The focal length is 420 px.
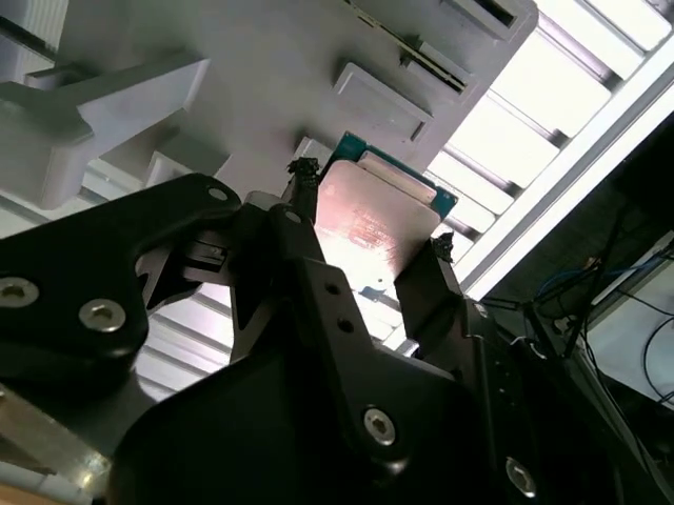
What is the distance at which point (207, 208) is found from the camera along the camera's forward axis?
0.326 feet

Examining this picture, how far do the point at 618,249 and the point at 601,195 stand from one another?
6.39 inches

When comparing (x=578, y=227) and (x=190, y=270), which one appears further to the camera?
(x=578, y=227)

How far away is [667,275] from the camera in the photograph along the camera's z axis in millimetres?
1102

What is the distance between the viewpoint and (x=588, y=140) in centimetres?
25.3

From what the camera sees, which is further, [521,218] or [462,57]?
[521,218]

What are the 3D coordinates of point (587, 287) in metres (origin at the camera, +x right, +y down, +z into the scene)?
(0.712, 0.105, 1.172)

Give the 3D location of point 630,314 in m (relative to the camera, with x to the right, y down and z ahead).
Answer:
(0.841, 0.181, 1.177)

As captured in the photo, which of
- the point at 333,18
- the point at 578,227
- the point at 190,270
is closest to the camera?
the point at 190,270

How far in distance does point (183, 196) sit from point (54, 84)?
182mm

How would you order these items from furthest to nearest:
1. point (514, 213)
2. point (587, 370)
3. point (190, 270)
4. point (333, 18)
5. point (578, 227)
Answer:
1. point (578, 227)
2. point (587, 370)
3. point (514, 213)
4. point (333, 18)
5. point (190, 270)

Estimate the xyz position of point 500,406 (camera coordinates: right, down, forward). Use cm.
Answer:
(3.2, 3.0, 7.9)

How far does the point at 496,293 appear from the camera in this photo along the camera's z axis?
4.416ft

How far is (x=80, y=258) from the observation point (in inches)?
2.80

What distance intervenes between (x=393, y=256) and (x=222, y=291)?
211 millimetres

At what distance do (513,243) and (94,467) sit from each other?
285 mm

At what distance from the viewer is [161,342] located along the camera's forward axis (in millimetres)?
360

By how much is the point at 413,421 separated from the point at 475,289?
264 millimetres

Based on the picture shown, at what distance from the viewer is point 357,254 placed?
0.149m

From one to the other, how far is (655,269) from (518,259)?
108.0 cm

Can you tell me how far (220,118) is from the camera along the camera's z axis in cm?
25.1

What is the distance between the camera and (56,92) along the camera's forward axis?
0.429ft

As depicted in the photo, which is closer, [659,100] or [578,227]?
[659,100]
